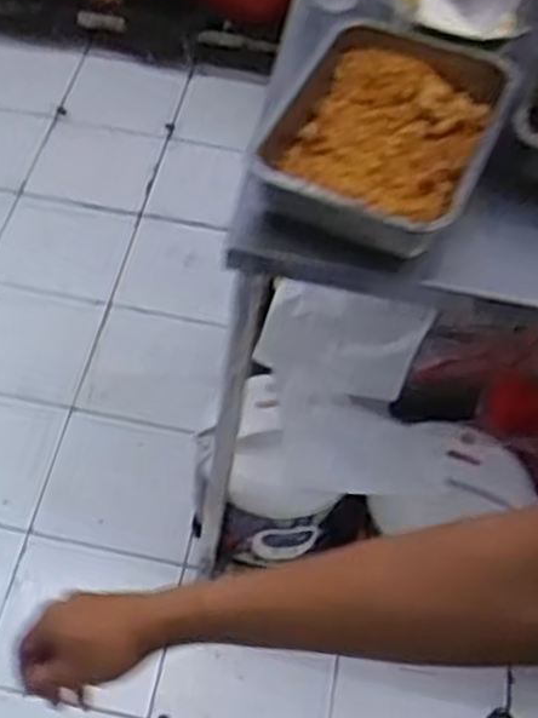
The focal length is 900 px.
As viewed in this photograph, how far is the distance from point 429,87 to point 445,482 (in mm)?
563

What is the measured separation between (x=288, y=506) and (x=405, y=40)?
635 mm

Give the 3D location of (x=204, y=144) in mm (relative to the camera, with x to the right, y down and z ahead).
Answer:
(-178, -559, 2497)

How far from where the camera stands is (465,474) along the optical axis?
4.452ft

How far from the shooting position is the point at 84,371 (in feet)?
6.65

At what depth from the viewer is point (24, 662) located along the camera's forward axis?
60.4 cm

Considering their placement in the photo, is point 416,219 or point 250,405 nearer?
point 416,219

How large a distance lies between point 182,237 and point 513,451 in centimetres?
108.3

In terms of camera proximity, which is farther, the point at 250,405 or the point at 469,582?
the point at 250,405

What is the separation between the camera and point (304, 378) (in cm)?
146.9

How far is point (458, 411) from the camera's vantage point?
1.48 meters

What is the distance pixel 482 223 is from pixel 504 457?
530mm

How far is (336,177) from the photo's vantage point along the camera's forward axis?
3.248 feet

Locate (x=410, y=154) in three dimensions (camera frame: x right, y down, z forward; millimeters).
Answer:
(148, -213, 1027)

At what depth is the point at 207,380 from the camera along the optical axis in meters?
1.80

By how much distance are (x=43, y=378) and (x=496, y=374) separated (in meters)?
1.03

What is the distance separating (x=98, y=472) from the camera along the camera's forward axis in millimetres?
1796

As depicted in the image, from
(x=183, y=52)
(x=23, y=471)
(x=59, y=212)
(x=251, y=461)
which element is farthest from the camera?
(x=183, y=52)

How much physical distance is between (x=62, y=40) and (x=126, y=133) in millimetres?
282

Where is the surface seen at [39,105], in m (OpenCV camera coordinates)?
(-0.622, -0.673, 2.502)

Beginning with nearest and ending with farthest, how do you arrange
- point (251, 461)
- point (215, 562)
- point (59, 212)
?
point (251, 461) → point (215, 562) → point (59, 212)

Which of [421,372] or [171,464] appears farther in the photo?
[171,464]

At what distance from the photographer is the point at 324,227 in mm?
927
